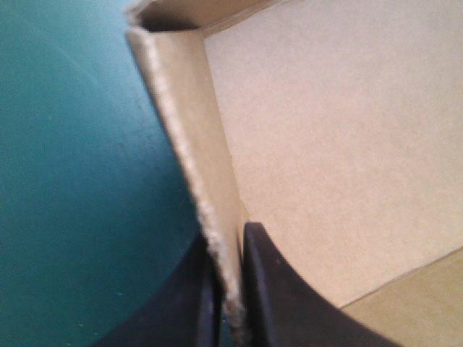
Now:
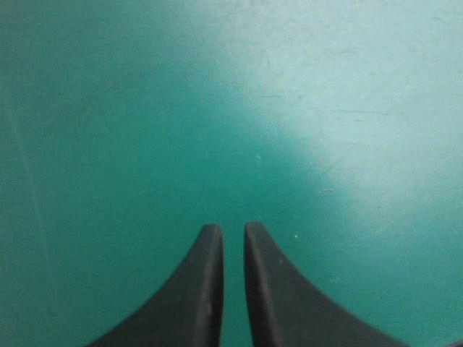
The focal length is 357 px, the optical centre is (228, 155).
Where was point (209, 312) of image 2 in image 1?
on the gripper
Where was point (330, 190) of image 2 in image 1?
out of view
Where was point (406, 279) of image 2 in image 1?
out of view
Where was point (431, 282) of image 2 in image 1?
out of view
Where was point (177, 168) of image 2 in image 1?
out of view
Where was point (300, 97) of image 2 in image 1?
out of view
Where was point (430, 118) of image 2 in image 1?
out of view
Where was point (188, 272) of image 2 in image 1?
on the gripper
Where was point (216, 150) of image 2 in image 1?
out of view
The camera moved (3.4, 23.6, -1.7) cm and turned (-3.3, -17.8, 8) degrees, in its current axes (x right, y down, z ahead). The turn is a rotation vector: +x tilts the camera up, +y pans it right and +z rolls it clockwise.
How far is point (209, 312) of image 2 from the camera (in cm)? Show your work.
Same point in image 1: it moves with the camera, so can't triangulate
Depth by eye ≈ 7.4 cm
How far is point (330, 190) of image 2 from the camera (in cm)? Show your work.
Same point in image 1: out of view, so can't triangulate
Depth by eye ≈ 24.9 cm
